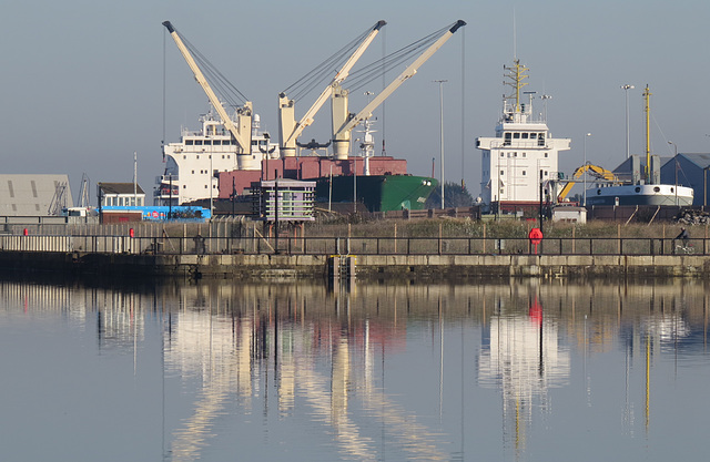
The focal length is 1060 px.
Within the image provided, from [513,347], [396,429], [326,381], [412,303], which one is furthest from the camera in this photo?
[412,303]

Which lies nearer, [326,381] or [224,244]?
[326,381]

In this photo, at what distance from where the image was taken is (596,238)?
5934 cm

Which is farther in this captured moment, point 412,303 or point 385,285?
point 385,285

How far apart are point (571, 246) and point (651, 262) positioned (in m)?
5.20

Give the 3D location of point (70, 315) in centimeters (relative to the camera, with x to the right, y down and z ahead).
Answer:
(-1067, 316, 3962)

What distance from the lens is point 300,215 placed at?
6419 centimetres

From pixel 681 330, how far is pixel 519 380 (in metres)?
11.4

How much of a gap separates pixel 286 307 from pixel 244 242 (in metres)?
20.5

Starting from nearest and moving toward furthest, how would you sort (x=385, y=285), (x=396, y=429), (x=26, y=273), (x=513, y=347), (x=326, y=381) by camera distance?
(x=396, y=429)
(x=326, y=381)
(x=513, y=347)
(x=385, y=285)
(x=26, y=273)

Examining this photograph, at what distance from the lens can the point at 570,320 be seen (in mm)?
36812

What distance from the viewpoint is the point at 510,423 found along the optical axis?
66.5 feet

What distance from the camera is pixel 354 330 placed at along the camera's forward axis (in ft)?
111

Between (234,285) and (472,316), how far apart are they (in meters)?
17.7

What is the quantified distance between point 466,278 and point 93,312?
75.8ft

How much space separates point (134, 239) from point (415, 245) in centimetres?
1665

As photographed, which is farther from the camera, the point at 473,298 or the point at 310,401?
the point at 473,298

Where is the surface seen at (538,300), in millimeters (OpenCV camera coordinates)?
(7767, 2956, 44688)

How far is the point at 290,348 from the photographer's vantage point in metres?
29.9

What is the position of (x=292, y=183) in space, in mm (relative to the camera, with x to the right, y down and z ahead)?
(-3805, -2896, 64125)

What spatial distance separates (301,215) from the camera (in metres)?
64.2

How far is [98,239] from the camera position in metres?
65.1

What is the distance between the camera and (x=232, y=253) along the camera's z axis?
194ft
